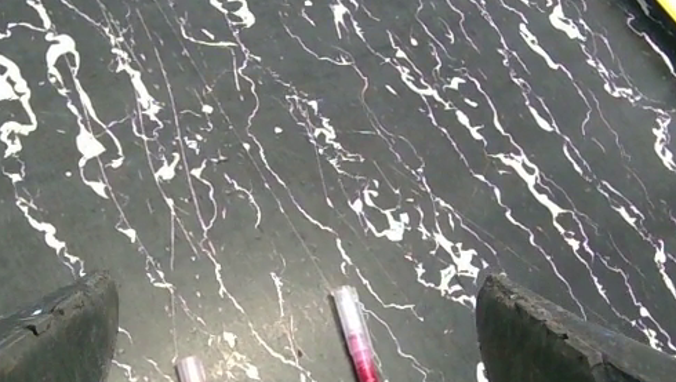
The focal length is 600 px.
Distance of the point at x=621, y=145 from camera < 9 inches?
No
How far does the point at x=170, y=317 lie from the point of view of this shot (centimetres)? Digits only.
32.2
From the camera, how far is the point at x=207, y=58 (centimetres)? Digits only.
41.3
